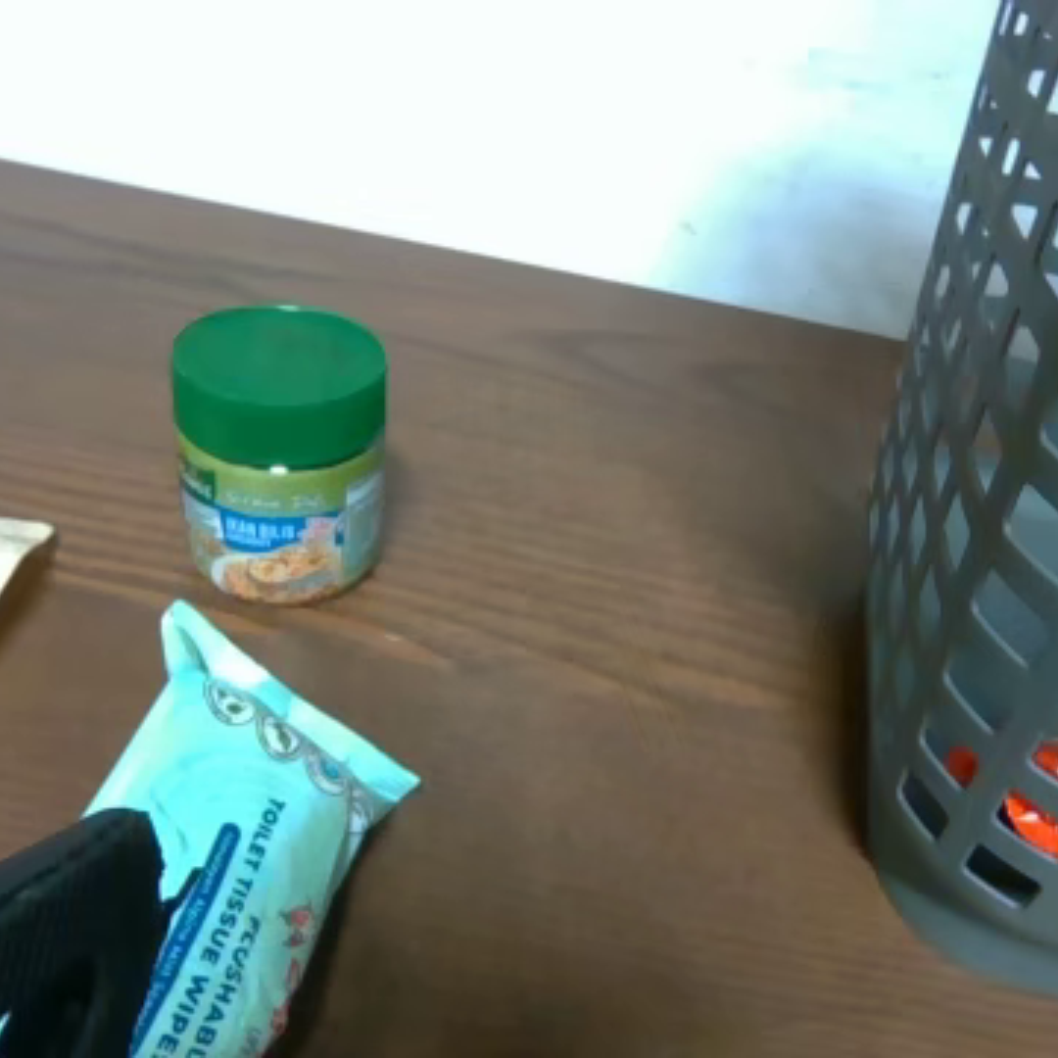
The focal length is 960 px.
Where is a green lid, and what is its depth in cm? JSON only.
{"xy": [277, 365], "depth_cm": 29.7}
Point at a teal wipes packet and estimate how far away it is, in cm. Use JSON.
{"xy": [263, 789], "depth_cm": 22.4}
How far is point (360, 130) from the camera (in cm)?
56.2
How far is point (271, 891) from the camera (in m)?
0.211
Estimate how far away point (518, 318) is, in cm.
54.5
